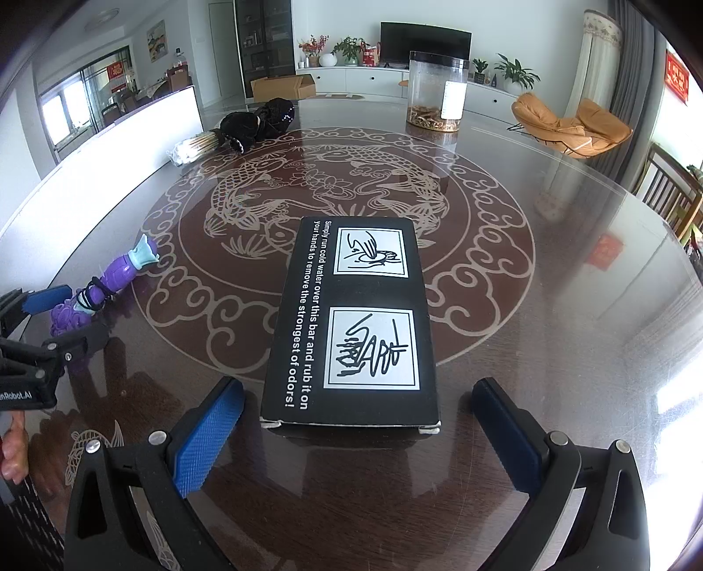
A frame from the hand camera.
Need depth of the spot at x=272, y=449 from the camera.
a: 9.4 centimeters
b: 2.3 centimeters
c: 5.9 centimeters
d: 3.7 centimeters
a
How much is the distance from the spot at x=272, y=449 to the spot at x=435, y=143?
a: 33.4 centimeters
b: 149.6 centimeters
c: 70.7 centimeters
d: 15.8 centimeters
a
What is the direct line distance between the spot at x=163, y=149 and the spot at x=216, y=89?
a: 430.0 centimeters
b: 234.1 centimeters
a
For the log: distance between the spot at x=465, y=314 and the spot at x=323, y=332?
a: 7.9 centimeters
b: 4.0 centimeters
a
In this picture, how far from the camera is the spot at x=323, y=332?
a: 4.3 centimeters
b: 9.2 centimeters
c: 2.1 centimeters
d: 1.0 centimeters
b
